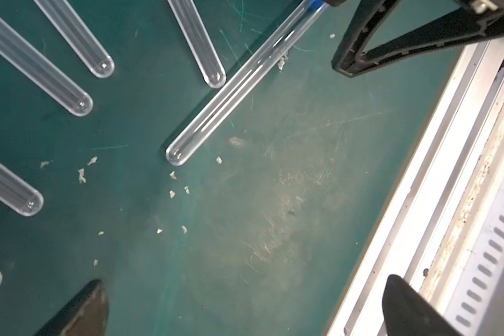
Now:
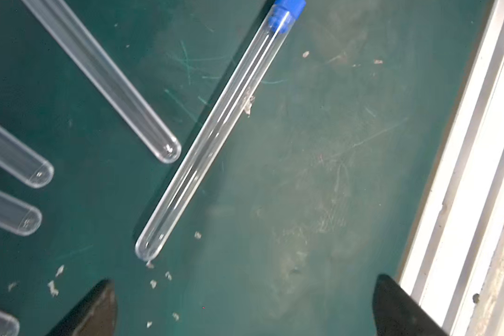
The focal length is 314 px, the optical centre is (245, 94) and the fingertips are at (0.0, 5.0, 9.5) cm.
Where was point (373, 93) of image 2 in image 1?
[375, 82]
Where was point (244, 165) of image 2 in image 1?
[269, 110]
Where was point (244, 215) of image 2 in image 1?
[260, 152]
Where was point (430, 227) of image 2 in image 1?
[399, 205]
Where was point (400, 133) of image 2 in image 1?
[390, 118]
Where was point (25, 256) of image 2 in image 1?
[66, 139]
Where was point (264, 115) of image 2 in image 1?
[292, 74]
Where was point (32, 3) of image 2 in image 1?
out of view
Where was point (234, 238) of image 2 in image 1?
[248, 171]
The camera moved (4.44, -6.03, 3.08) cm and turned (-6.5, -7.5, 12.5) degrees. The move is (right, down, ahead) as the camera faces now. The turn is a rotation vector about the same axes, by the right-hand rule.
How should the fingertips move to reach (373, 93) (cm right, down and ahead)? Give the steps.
In image 1: (375, 82)
Lens distortion: small
Corrected for the turn = (375, 82) rotated by (6.5, 7.5, -12.5) degrees = (418, 9)
Parallax in y = 9 − 93 = -84 px
Pixels from centre = 9 − 94 = -85 px
Depth = (focal length × move down − pixels from centre × move ahead) ÷ parallax = (314 × (-6.03) − (-85) × 3.08) ÷ (-84) = (-1893.42 − (-261.8)) ÷ (-84) = -1631.62 ÷ (-84) = 19.4 cm
Right of the camera = (x − centre x) × depth ÷ focal length = (373 − 245) × 19.4 ÷ 314 = 7.9 cm
Down from the camera = (y − centre y) × depth ÷ focal length = (93 − 94) × 19.4 ÷ 314 = -0.1 cm
From the fingertips = (right, down, depth) − fingertips = (7.9, -0.1, 19.4) − (0.0, 5.0, 9.5) = (7.9, -5.1, 9.9) cm
Would the fingertips close on that exact spot? no
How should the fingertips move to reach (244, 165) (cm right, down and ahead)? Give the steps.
In image 1: (269, 110)
Lens distortion: small
Corrected for the turn = (269, 110) rotated by (6.5, 7.5, -12.5) degrees = (310, 64)
Parallax in y = 64 − 165 = -101 px
Pixels from centre = 64 − 94 = -30 px
Depth = (focal length × move down − pixels from centre × move ahead) ÷ parallax = (314 × (-6.03) − (-30) × 3.08) ÷ (-101) = (-1893.42 − (-92.4)) ÷ (-101) = -1801.02 ÷ (-101) = 17.8 cm
Right of the camera ≈ 0.0 cm
Down from the camera ≈ 3.8 cm
From the fingertips = (right, down, depth) − fingertips = (0.0, 3.8, 17.8) − (0.0, 5.0, 9.5) = (0.0, -1.2, 8.3) cm
Would the fingertips close on that exact spot? no
